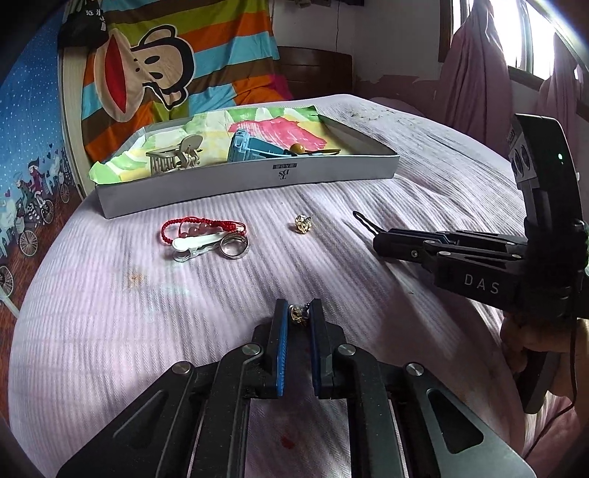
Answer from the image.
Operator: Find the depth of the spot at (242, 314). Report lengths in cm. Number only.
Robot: 11.2
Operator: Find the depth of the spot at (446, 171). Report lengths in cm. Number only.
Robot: 27.2
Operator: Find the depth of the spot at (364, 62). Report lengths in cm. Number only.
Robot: 126.1
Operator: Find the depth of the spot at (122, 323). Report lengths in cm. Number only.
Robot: 9.1
